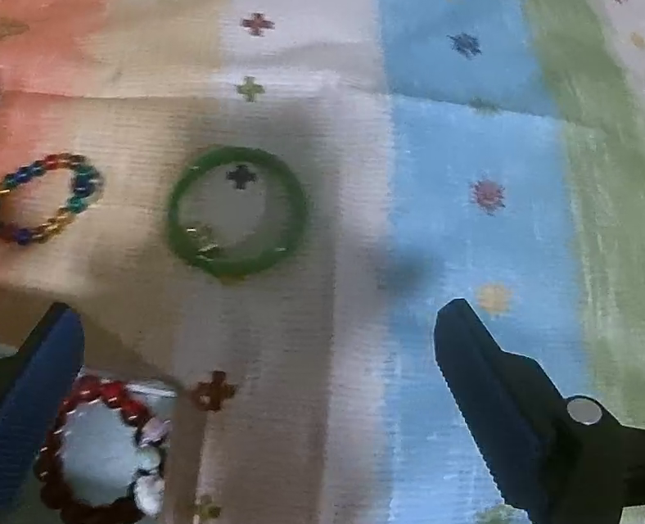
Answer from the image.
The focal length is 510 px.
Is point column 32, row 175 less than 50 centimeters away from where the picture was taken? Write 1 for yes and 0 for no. 1
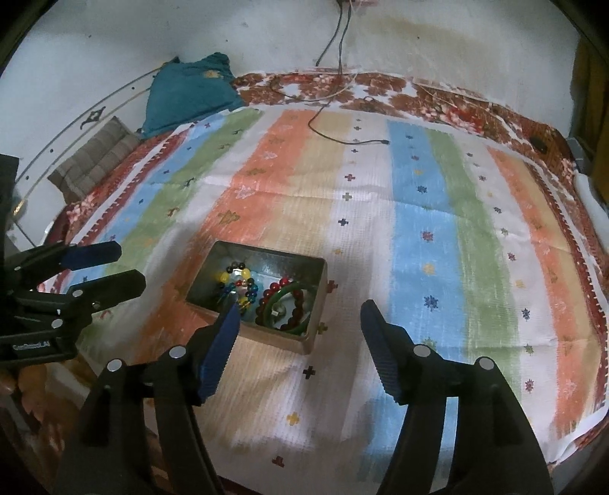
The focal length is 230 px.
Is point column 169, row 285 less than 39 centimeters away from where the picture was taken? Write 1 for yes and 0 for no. 1
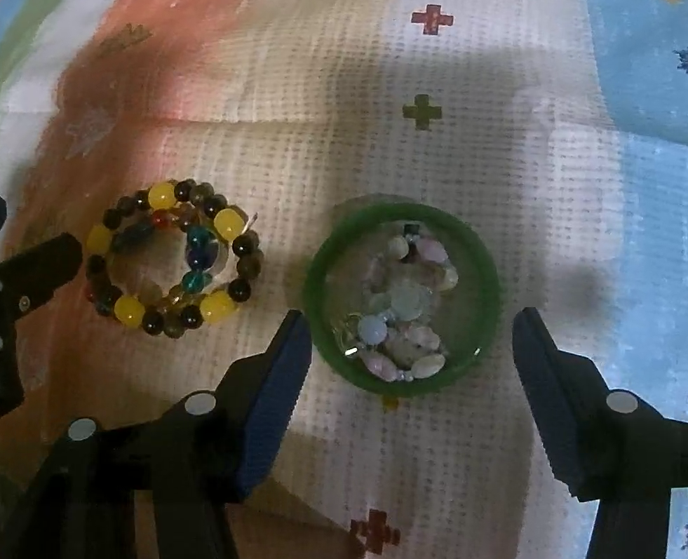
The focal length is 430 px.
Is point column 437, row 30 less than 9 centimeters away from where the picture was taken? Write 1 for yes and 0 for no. 0
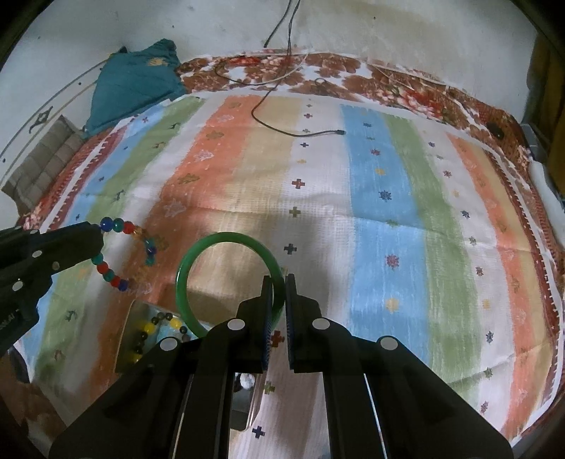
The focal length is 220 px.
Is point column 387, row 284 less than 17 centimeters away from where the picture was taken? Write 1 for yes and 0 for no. 0
